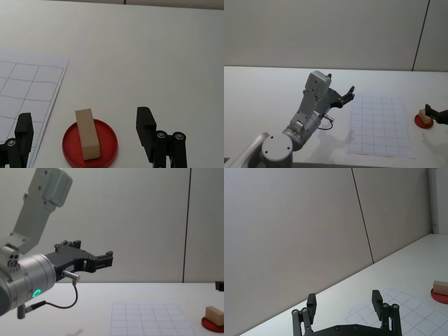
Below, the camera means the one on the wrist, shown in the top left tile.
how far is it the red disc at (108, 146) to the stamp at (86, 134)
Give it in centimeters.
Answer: 3.9cm
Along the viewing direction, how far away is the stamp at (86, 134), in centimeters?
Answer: 26.6cm
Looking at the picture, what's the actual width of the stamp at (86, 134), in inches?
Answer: 0.7in
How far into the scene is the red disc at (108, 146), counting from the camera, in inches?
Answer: 11.3in
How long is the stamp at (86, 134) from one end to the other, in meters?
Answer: 0.053m
